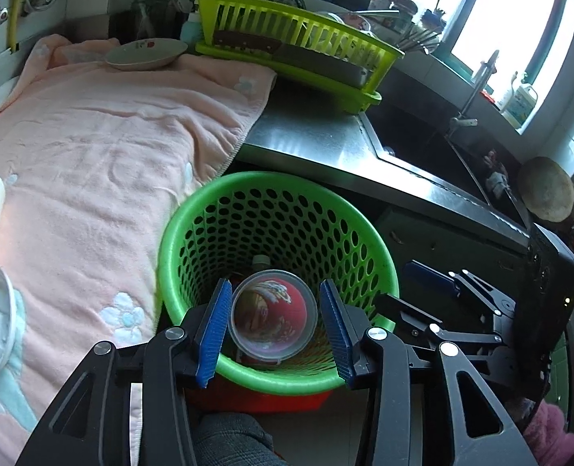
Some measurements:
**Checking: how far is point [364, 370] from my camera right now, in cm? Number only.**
6.4

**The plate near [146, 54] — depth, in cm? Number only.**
37.0

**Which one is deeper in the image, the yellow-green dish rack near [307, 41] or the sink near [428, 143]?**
sink

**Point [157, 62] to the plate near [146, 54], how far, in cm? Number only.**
9.3

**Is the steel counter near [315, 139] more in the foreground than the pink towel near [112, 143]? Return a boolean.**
False

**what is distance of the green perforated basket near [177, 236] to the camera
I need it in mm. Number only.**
230

